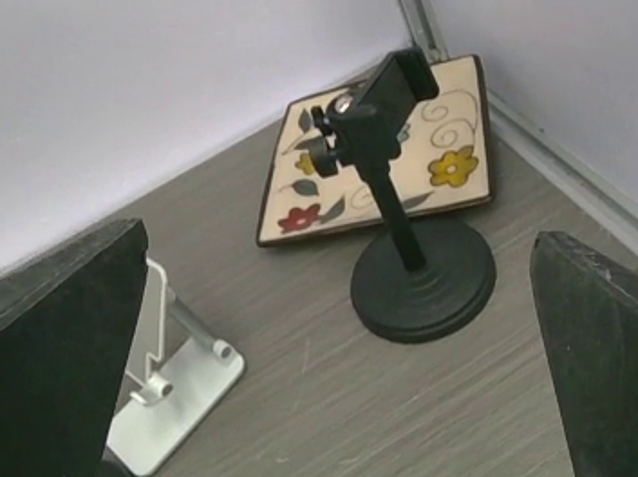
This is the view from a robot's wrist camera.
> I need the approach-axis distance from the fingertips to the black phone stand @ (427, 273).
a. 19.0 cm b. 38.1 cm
a. 19.0 cm
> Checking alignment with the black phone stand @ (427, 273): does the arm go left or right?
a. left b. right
b. right
